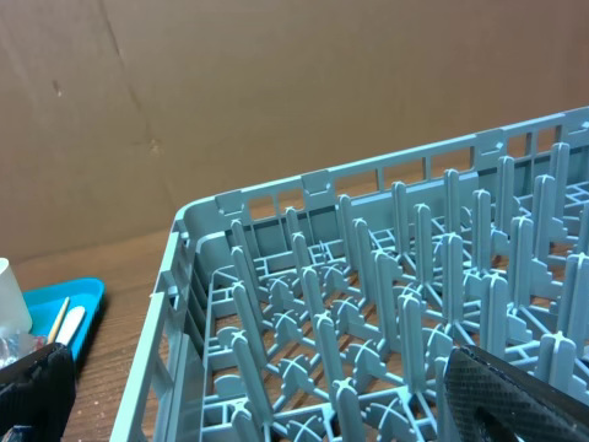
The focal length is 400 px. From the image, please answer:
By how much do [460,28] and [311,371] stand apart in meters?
0.495

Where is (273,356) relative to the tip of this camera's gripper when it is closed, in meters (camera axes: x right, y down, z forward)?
(-0.010, 0.079, 0.237)

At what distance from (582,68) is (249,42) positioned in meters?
0.471

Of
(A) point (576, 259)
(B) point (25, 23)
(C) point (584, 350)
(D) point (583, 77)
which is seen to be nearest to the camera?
(A) point (576, 259)

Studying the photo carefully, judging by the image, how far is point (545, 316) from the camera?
31.6 centimetres

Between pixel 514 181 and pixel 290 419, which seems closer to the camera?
pixel 290 419

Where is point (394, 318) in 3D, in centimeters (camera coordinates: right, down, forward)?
(7.6, 7.5, 31.2)

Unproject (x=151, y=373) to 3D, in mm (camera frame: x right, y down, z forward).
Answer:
(-81, 87, 219)

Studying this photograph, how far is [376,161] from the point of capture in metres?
0.421

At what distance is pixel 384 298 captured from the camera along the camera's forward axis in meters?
0.307

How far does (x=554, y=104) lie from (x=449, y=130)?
0.505 ft

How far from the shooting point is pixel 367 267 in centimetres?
37.6

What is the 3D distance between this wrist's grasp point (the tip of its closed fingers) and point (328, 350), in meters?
0.151

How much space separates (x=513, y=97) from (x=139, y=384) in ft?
2.046

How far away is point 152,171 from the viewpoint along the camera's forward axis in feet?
1.935

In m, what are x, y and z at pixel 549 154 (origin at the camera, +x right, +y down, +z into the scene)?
(0.265, -0.070, 0.437)

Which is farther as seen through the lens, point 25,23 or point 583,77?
point 583,77

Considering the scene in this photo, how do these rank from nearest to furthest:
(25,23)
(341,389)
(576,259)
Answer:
(341,389)
(576,259)
(25,23)

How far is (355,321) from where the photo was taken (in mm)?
339

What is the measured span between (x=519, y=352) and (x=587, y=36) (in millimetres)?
511

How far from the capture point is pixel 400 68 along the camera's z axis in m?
0.566

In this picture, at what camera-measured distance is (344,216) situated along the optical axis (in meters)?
0.423

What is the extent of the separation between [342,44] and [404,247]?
0.297m

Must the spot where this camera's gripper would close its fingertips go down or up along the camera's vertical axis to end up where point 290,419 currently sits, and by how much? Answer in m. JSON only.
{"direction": "down", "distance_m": 0.098}

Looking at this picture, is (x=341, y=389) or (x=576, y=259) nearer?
(x=341, y=389)

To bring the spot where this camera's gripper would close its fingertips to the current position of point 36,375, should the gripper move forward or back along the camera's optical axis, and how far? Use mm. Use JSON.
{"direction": "back", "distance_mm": 20}

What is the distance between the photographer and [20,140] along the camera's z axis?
547 mm
